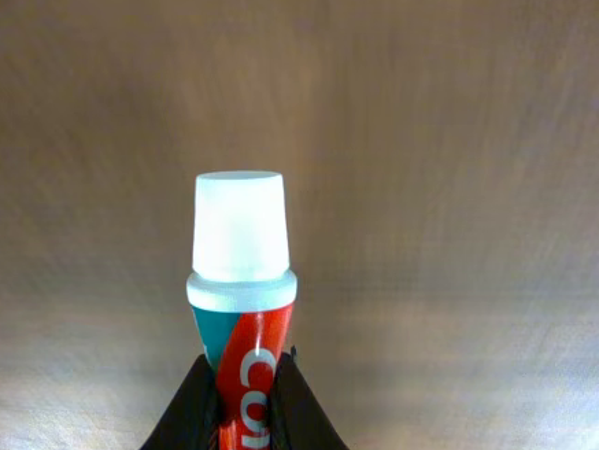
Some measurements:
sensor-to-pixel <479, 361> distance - 127 millimetres
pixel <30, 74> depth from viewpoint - 126 millimetres
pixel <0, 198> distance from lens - 128 millimetres
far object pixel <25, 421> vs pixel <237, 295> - pixel <25, 421>
